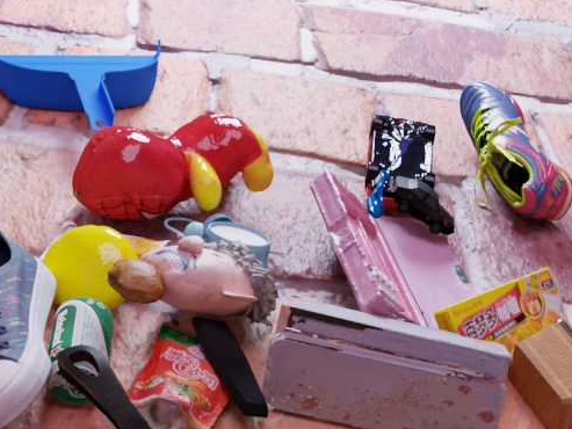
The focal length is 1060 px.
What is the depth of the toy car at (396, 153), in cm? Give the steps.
Edge pixels: (372, 118), (372, 190)
Physical size ≈ 8.7 cm
Apparent size = 190 - 118 = 72 px
Distance = focal length * physical size / apparent size = 1060 * 8.7 / 72 = 128.1 cm
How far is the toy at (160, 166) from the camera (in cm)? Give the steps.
Edge pixels: (71, 183), (269, 156)
Physical size ≈ 21.6 cm
Apparent size = sqrt((269 - 71)^2 + (183 - 156)^2) = 200 px
Distance = focal length * physical size / apparent size = 1060 * 21.6 / 200 = 114.5 cm
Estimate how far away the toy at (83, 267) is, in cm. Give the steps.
Edge pixels: (42, 256), (136, 256)
Physical size ≈ 9.1 cm
Apparent size = 136 - 42 = 94 px
Distance = focal length * physical size / apparent size = 1060 * 9.1 / 94 = 102.6 cm
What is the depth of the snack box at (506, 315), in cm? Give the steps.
Edge pixels: (437, 326), (554, 280)
Physical size ≈ 12.7 cm
Apparent size = sqrt((554 - 437)^2 + (326 - 280)^2) = 126 px
Distance = focal length * physical size / apparent size = 1060 * 12.7 / 126 = 106.8 cm
